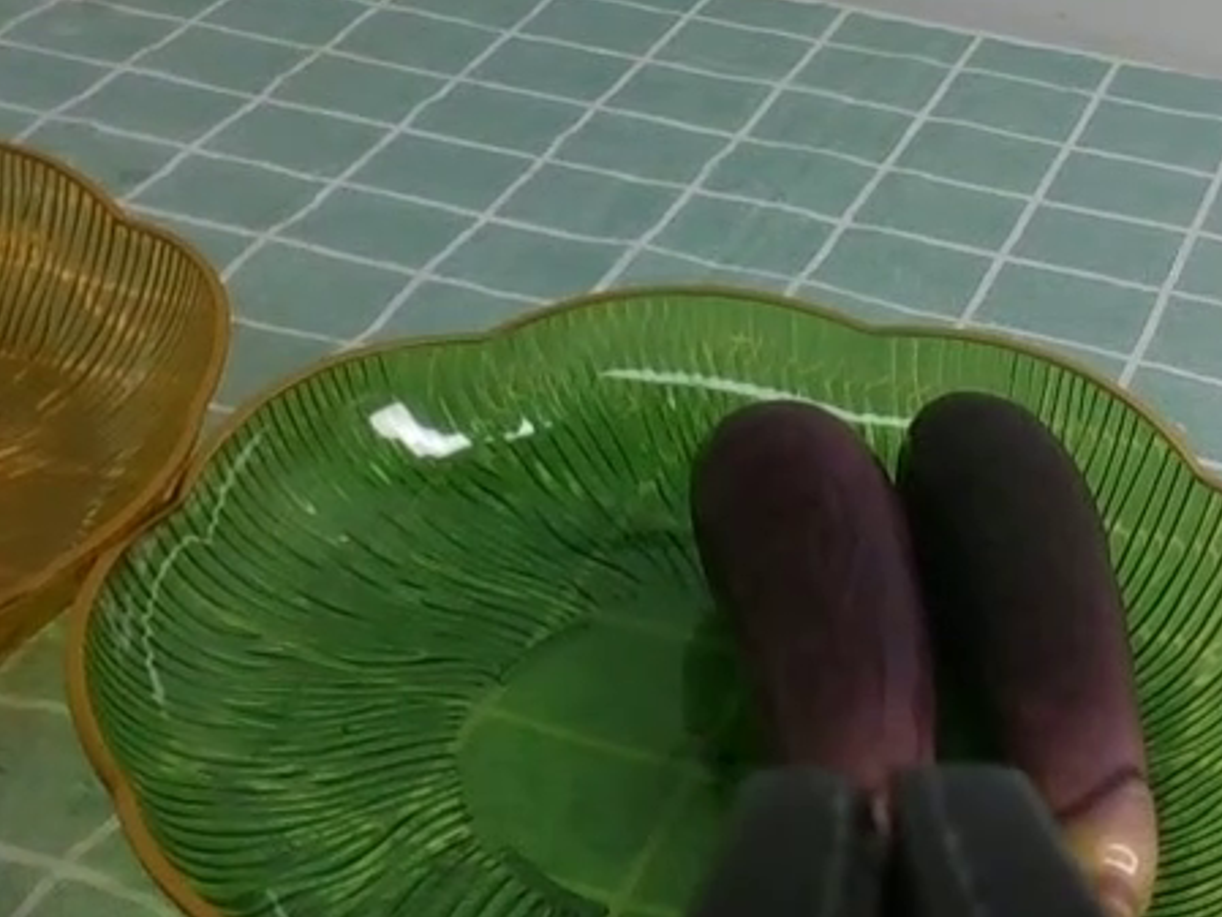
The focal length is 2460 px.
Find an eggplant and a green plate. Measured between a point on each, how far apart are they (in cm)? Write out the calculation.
Eggplant: pixel (1024, 599), depth ~ 50.8 cm
Green plate: pixel (406, 681), depth ~ 53.1 cm
Difference in the image plane ~ 13.2 cm
Depth difference = 53.1 - 50.8 = 2.3 cm
Distance = sqrt(difference in the image plane**2 + depth difference**2) = sqrt(13.2**2 + 2.3**2) = 13.4 cm
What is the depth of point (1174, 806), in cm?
49.7
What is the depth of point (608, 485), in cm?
58.1
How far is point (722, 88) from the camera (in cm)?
81.2
